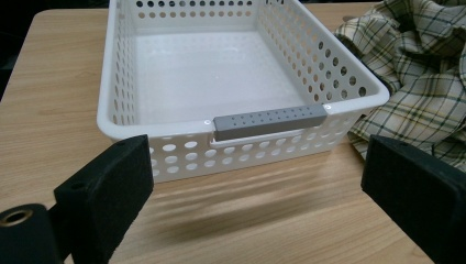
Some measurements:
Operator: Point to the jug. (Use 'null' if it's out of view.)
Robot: null
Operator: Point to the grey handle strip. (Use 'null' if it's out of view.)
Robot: <269, 120>
